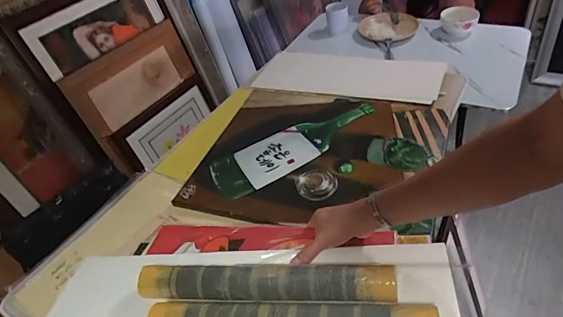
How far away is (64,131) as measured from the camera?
4.446ft

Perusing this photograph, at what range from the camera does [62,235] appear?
1423mm

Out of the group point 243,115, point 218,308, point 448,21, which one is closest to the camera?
point 218,308

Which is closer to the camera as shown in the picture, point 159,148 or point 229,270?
point 229,270

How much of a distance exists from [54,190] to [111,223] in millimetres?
682

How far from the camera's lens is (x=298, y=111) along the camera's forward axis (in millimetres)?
980

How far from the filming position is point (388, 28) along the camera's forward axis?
1460 mm

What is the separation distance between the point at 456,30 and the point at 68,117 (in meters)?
1.351

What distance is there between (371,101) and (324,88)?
8.02 inches

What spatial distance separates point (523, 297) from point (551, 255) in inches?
7.12

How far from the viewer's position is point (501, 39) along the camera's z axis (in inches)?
51.35

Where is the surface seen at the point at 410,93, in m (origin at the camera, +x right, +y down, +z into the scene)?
(0.391, -0.196, 1.190)

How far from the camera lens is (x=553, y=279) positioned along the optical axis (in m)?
1.331

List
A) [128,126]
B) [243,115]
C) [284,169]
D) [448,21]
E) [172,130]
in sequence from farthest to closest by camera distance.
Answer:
1. [172,130]
2. [128,126]
3. [448,21]
4. [243,115]
5. [284,169]

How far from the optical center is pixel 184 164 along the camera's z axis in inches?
37.92

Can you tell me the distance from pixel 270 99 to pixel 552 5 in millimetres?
1895

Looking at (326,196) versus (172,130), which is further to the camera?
(172,130)

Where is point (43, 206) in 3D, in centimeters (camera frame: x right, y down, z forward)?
(-79.3, 16.0, 138.5)

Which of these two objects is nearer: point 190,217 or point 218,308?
point 218,308

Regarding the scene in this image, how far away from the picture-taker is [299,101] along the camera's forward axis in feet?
3.353

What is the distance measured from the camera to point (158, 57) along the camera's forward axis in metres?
1.559

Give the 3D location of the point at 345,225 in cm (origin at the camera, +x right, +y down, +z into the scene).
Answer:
(9.0, 9.4, 55.5)

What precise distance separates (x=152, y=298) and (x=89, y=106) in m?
1.010
